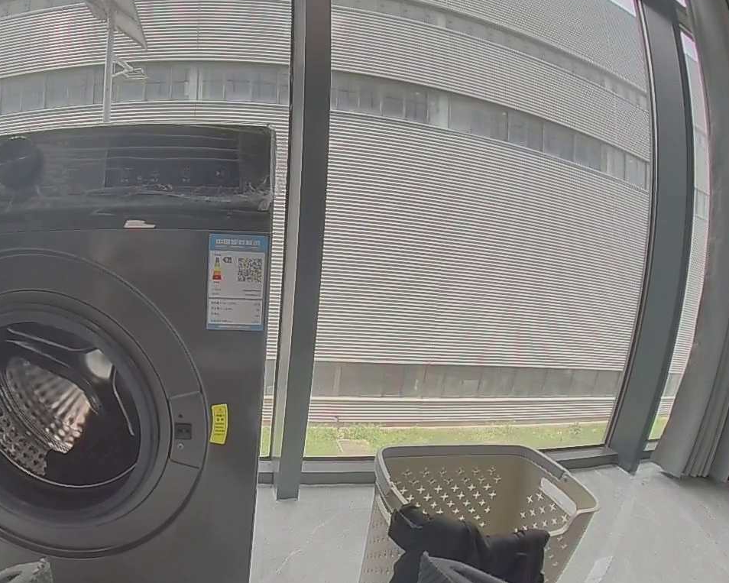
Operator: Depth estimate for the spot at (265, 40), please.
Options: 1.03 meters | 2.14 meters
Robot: 1.03 meters
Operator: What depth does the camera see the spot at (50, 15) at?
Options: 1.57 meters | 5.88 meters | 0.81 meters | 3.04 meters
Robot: 0.81 meters
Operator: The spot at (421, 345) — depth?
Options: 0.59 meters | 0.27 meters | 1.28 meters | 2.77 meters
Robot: 1.28 meters
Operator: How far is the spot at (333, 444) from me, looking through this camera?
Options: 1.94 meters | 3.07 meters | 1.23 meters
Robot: 1.23 meters
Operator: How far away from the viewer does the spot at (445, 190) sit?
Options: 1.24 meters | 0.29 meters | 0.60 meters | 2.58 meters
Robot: 1.24 meters
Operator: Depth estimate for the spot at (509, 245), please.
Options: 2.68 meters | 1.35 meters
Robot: 1.35 meters
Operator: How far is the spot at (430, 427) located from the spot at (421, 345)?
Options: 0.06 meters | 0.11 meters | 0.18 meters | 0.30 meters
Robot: 0.30 meters
